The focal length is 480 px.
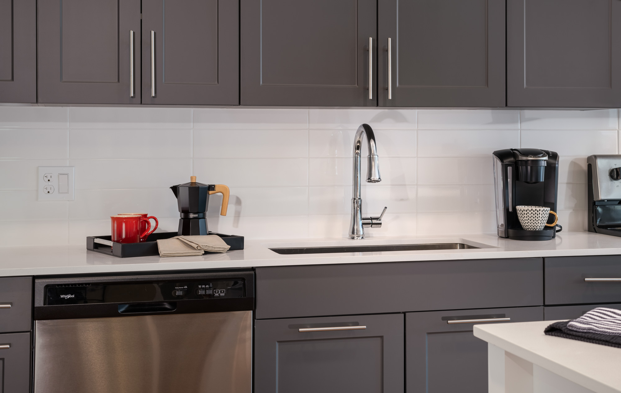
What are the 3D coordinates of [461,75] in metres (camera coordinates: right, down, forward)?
(0.60, -0.48, 1.92)

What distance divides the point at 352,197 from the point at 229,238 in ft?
1.93

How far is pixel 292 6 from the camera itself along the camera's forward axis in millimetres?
1819

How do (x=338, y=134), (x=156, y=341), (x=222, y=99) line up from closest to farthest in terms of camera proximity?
(x=156, y=341) → (x=222, y=99) → (x=338, y=134)

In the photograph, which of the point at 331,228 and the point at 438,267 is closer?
the point at 438,267

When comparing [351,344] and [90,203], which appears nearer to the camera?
[351,344]

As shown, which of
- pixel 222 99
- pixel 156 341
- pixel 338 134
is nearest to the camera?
pixel 156 341

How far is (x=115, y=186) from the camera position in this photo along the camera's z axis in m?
2.03

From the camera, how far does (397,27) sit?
188cm

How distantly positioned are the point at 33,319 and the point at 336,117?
1.38m

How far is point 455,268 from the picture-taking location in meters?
1.67

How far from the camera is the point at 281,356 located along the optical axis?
157cm

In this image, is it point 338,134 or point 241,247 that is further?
point 338,134

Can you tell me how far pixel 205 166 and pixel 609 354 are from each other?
1693mm

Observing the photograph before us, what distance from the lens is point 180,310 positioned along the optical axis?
1503mm

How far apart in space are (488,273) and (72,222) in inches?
64.9

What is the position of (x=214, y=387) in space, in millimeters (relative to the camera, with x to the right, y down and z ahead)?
(-302, 599, 1517)

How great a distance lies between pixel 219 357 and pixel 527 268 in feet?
3.59

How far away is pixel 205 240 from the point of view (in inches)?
66.9

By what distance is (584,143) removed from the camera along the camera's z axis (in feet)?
7.64

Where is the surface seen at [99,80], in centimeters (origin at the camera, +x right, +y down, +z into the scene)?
(-75, -41, 173)

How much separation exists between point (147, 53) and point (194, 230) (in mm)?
670

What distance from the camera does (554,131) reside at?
7.57 ft
